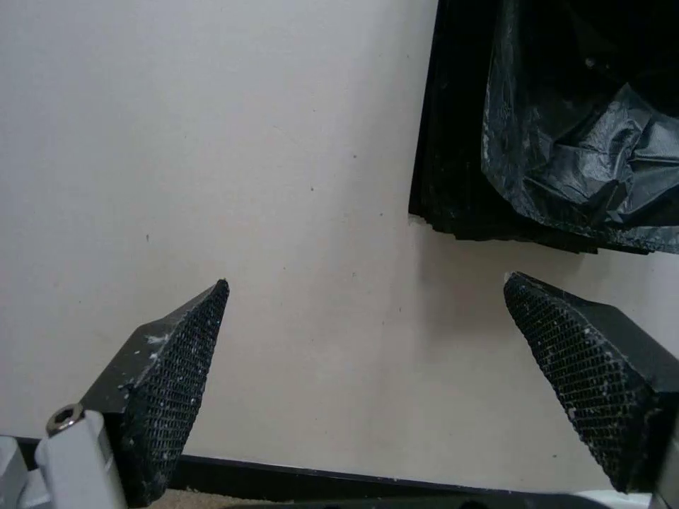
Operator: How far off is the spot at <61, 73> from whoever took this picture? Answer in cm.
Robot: 49.4 cm
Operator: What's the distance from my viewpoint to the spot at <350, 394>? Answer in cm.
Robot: 55.7 cm
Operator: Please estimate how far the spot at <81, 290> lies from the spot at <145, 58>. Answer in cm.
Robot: 29.0 cm
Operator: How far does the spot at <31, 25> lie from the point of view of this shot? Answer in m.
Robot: 0.486 m
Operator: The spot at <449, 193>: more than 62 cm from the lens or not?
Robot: no
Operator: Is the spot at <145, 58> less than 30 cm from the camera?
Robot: no
